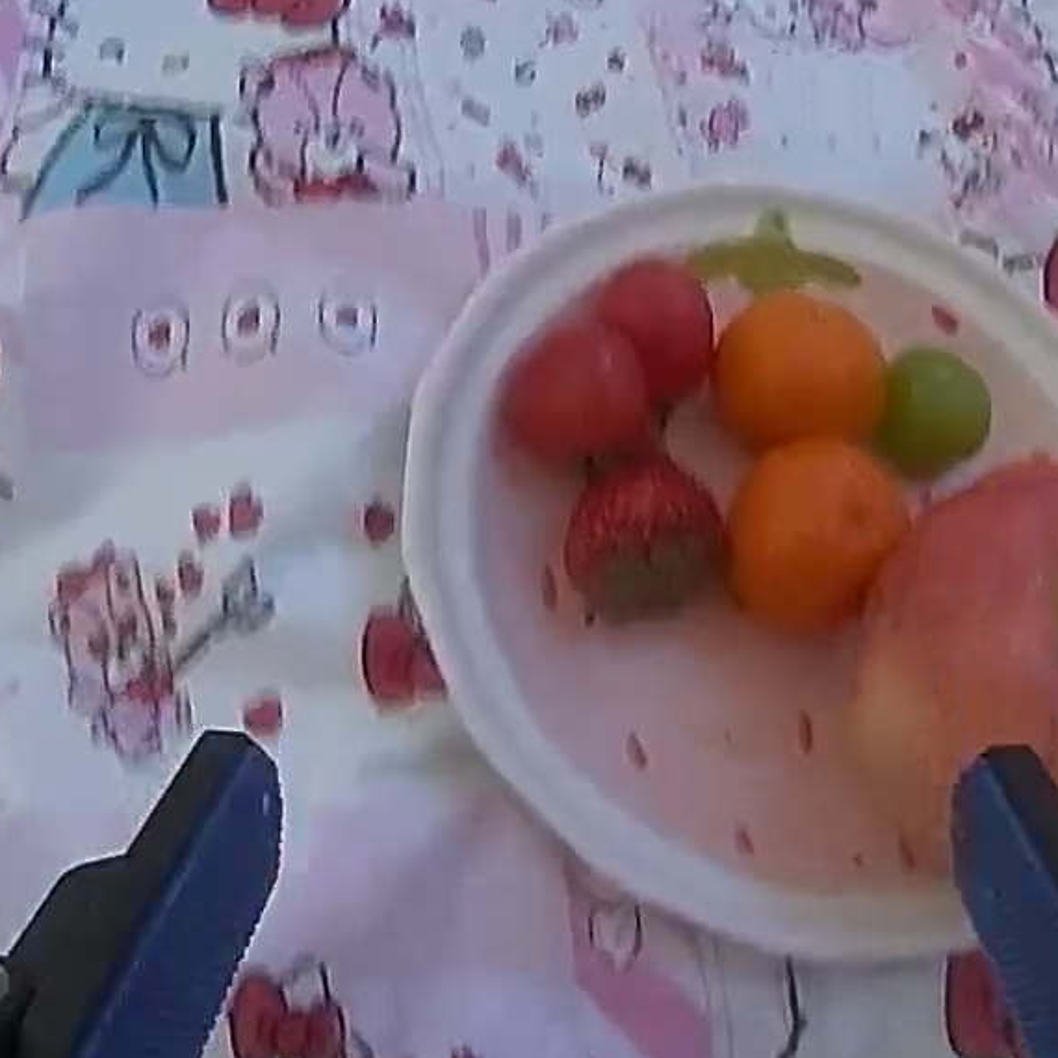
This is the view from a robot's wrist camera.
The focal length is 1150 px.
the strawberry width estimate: 1.4 in.
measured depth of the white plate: 9.0 in.
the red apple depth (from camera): 7.5 in.
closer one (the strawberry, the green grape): The strawberry.
